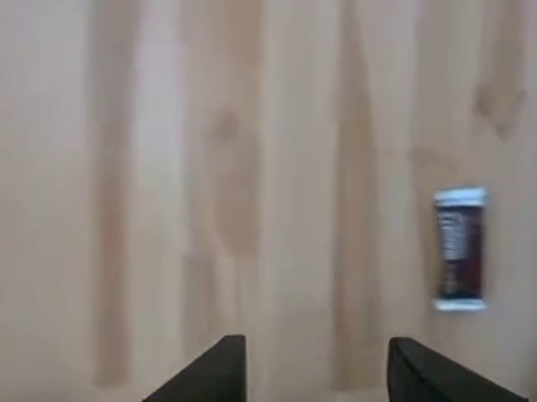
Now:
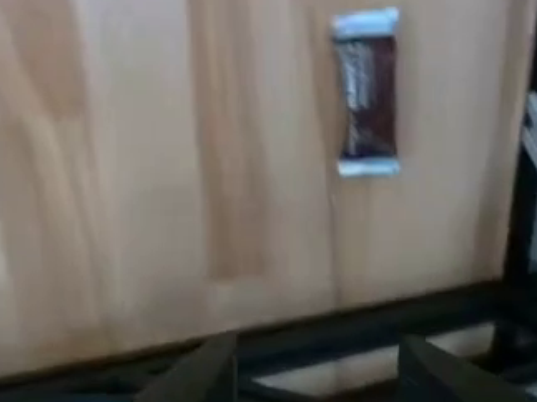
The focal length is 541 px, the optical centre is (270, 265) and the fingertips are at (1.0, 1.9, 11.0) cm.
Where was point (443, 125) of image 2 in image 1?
[516, 275]
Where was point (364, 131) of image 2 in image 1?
[458, 277]
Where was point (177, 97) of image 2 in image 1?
[321, 245]
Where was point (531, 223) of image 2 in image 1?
out of view
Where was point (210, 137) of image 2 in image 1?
[342, 274]
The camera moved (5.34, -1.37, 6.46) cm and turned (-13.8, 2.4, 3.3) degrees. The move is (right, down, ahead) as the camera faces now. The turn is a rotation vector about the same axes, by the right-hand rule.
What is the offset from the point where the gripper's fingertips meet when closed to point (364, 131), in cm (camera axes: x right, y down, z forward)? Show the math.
Match in image 1: (458, 277)
Lens distortion: small
With the camera's turn undone = (458, 277) rotated by (13.8, -2.4, -3.3) degrees = (434, 135)
Disparity in x = 434 - 364 = 70 px
Pixels from centre = 434 - 270 = 164 px
Depth = (focal length × move right - pixels from centre × move ahead) / disparity = (541 × 5.34 - 164 × 6.46) / 70 = (2888.94 - 1059.44) / 70 = 1829.5 / 70 = 26.1 cm
Right of the camera = (x - centre x) × depth / focal length = (364 - 270) × 26.1 / 541 = 4.5 cm
Down from the camera = (y - centre y) × depth / focal length = (131 - 265) × 26.1 / 541 = -6.5 cm
From the fingertips = (right, down, depth) - fingertips = (4.5, -6.5, 26.1) - (1.0, 1.9, 11.0) = (3.5, -8.4, 15.1) cm
Would the fingertips close on that exact spot? no
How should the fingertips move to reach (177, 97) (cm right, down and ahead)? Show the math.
Match in image 1: (321, 245)
Lens distortion: small
With the camera's turn undone = (321, 245) rotated by (13.8, -2.4, -3.3) degrees = (295, 109)
Disparity in x = 295 - 177 = 118 px
Pixels from centre = 295 - 270 = 25 px
Depth = (focal length × move right - pixels from centre × move ahead) / disparity = (541 × 5.34 - 25 × 6.46) / 118 = (2888.94 - 161.5) / 118 = 2727.44 / 118 = 23.1 cm
Right of the camera = (x - centre x) × depth / focal length = (177 - 270) × 23.1 / 541 = -4.0 cm
Down from the camera = (y - centre y) × depth / focal length = (97 - 265) × 23.1 / 541 = -7.2 cm
From the fingertips = (right, down, depth) - fingertips = (-4.0, -7.2, 23.1) - (1.0, 1.9, 11.0) = (-5.0, -9.1, 12.1) cm
Would the fingertips close on that exact spot? no
